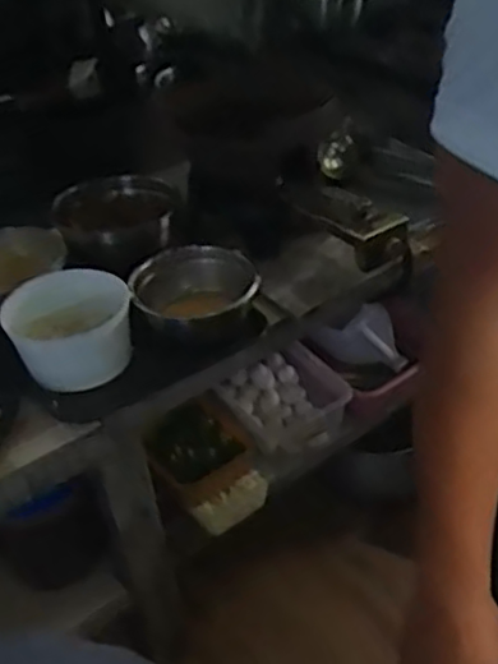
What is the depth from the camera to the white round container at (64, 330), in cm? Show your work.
Edges: (0, 324), (129, 324)
Actual size parallel to the image plane ≈ 18.7 cm
Apparent size = 129 - 0 = 129 px
Focal length ≈ 810 px
Depth = focal length · actual size / apparent size = 810 · 18.7 / 129 = 117.4 cm
